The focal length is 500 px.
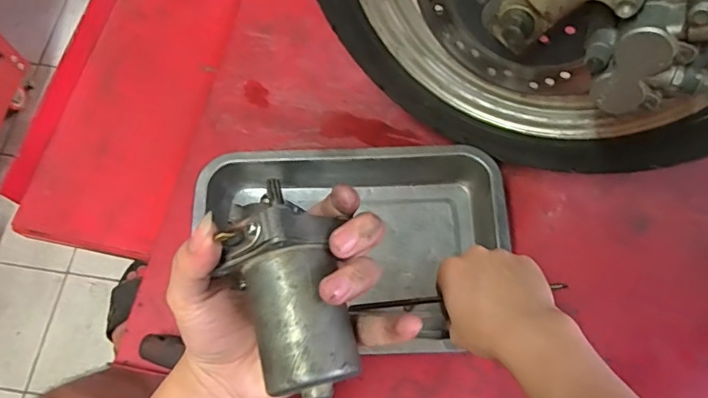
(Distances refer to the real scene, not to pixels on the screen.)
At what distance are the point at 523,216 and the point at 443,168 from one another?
4.07 inches

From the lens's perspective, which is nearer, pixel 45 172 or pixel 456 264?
pixel 456 264

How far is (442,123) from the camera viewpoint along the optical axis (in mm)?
524

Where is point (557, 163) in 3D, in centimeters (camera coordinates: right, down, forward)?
(20.4, -3.4, 49.9)

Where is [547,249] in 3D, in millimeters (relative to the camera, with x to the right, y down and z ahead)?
(211, 56, 534)

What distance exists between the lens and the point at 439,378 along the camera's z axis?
47.5 cm

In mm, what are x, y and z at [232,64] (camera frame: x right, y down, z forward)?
(-146, -161, 630)

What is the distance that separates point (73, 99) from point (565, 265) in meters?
0.606

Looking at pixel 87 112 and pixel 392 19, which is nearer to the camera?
pixel 392 19

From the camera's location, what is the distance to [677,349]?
484 millimetres

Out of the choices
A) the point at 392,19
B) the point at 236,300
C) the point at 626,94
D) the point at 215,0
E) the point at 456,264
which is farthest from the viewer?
the point at 215,0

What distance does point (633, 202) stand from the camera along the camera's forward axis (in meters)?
0.541

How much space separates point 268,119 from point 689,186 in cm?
47.6

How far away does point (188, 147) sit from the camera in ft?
1.899

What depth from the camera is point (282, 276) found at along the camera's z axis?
0.245 m

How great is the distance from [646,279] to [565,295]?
8.8 cm

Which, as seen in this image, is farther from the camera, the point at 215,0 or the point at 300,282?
the point at 215,0

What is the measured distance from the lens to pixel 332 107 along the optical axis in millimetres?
613

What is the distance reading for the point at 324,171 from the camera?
1.808ft

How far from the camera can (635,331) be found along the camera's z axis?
492 millimetres

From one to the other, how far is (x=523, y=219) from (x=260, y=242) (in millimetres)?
375

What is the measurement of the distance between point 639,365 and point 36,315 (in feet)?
2.951

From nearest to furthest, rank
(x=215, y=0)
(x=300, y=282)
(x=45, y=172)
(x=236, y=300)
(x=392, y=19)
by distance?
(x=300, y=282) → (x=236, y=300) → (x=392, y=19) → (x=45, y=172) → (x=215, y=0)
